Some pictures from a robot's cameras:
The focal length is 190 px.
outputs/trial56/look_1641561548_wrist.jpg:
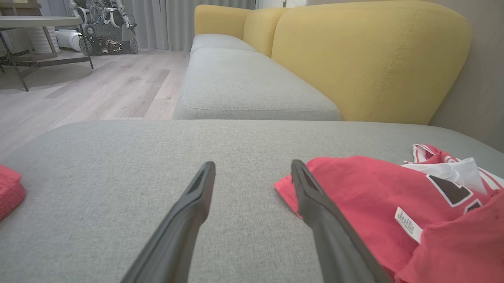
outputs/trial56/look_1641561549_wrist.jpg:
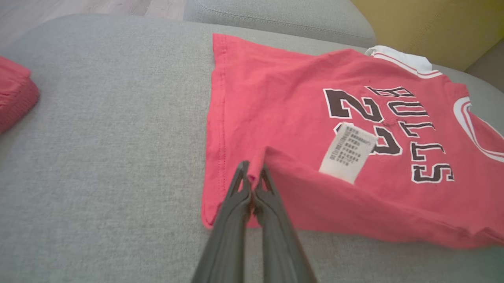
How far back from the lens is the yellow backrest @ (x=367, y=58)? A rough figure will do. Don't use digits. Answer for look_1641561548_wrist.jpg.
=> sixty-one centimetres
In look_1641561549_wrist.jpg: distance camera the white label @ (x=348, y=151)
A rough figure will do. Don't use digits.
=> eleven centimetres
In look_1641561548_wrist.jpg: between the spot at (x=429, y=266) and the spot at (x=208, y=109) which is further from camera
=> the spot at (x=208, y=109)
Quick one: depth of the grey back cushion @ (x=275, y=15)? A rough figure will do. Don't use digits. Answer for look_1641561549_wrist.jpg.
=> forty-seven centimetres
